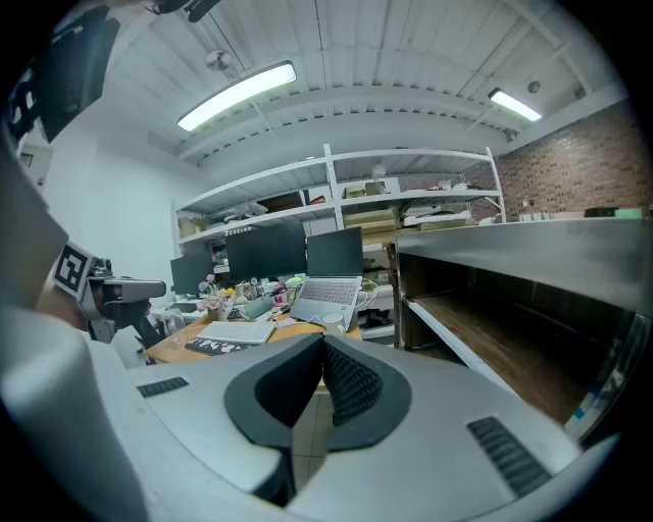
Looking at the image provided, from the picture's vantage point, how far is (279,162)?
1.97m

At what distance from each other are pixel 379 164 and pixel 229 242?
1510 mm

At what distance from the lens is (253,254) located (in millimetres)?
1040

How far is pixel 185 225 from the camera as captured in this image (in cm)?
145.1

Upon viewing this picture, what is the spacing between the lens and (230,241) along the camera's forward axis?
1.05 m

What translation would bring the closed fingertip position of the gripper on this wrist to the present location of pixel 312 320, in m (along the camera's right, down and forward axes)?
(-0.040, 0.233, 0.562)

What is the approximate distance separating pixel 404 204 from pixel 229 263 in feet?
5.34

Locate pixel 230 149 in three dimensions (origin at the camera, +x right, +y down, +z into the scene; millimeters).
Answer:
(-1462, -1708, 1908)

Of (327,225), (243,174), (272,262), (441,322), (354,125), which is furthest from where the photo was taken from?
(327,225)

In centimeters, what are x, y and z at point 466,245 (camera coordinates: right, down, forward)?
(28.2, -2.5, 23.7)

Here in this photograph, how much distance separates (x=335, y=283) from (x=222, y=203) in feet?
6.25

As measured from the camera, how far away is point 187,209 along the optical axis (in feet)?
5.00

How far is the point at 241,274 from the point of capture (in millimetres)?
1055

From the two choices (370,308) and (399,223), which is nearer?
(399,223)

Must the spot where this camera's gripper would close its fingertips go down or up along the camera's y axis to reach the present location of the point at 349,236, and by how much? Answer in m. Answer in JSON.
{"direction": "up", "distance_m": 0.160}

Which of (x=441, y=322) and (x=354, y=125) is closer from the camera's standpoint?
(x=441, y=322)

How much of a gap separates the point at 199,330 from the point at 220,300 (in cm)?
22.1

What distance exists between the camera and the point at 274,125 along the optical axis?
174.3cm

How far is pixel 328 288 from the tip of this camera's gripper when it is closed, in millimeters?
651

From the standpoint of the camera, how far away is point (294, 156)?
1.96 m

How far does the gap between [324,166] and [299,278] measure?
1104 mm

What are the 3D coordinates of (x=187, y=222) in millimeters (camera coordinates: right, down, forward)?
(-1612, -416, 1456)

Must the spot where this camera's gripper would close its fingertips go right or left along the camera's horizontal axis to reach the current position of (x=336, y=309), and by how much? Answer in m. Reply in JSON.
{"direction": "right", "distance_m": 0.063}

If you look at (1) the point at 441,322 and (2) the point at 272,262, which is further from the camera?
(2) the point at 272,262

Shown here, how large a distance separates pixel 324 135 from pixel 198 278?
2.27 m

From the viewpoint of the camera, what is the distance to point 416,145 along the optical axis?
1813 mm

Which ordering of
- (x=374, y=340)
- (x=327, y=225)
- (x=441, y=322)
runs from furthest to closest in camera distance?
(x=327, y=225)
(x=374, y=340)
(x=441, y=322)
